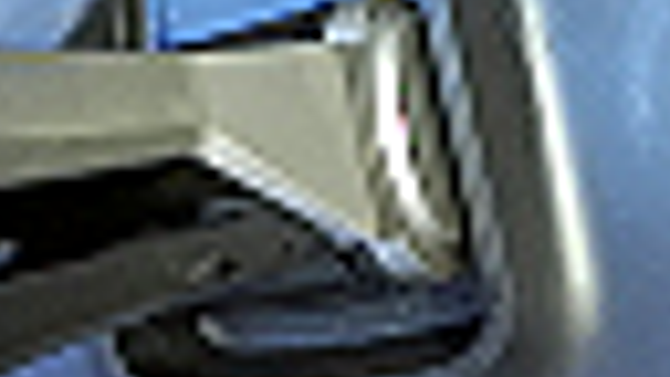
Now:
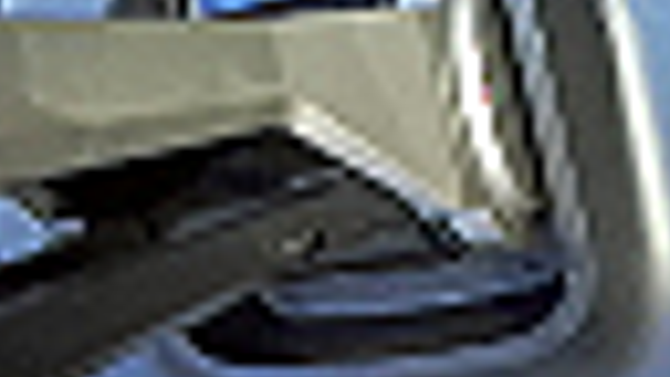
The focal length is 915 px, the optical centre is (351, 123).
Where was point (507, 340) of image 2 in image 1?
[426, 371]
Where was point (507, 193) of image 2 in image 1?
[423, 224]
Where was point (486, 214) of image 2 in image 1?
[403, 244]
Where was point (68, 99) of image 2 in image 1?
out of view
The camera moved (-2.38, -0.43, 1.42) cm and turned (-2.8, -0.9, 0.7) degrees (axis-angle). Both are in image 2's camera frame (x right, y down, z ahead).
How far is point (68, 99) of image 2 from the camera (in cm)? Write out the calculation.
In image 1: out of view, so can't triangulate
Estimated depth ≈ 18.4 cm
